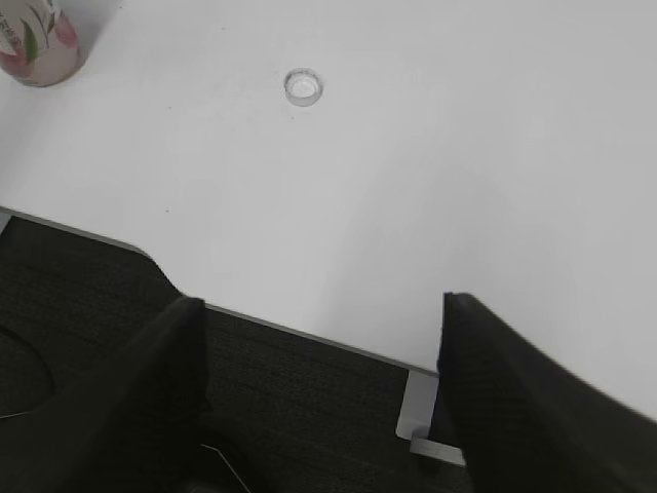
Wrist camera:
**What width must the gripper clear to close on the cap, in cm?**
3.2

**Estimate how far the metal bracket at (x=420, y=419) lies from the cap at (x=305, y=86) in the physical scene. Use cm.**
72.4

**The cap and the metal bracket: which of them is farther from the lens?**
metal bracket

